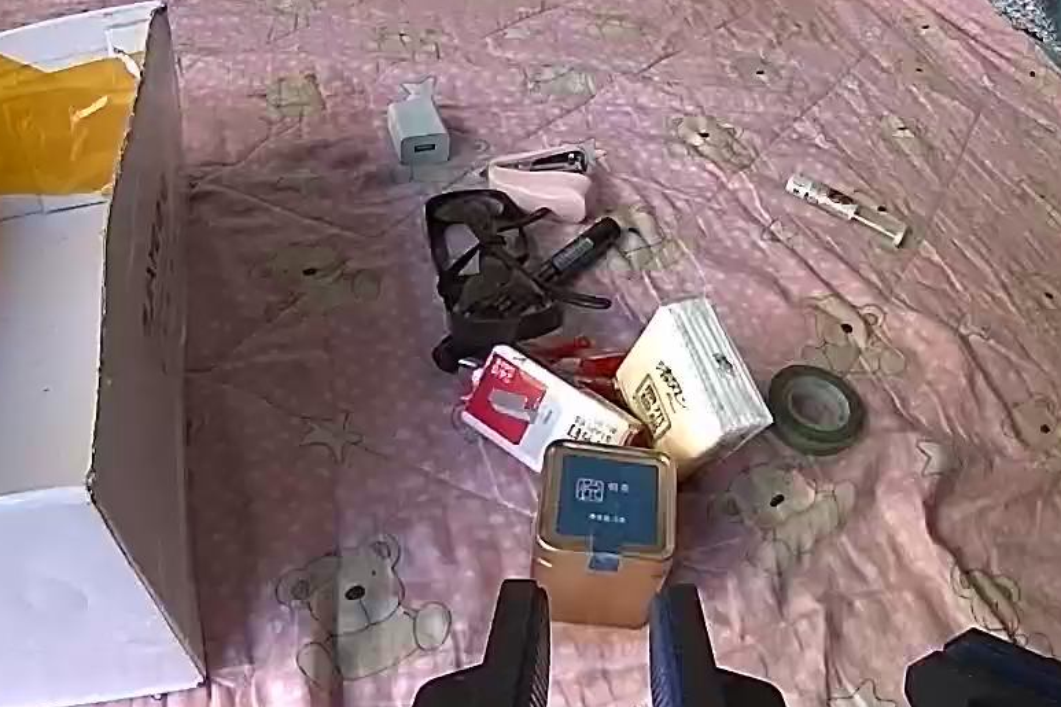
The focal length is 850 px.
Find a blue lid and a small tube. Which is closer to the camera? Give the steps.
Blue lid: pixel (604, 530), depth: about 28.0 cm
Small tube: pixel (847, 210), depth: about 50.7 cm
Depths: 28.0 < 50.7
Closer: blue lid
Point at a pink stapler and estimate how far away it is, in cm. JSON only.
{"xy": [542, 180], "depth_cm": 45.5}
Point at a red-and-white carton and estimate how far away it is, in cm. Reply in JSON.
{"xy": [522, 407], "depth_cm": 34.5}
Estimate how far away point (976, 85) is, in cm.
70.2
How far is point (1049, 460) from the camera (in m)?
0.390
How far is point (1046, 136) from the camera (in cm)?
65.5
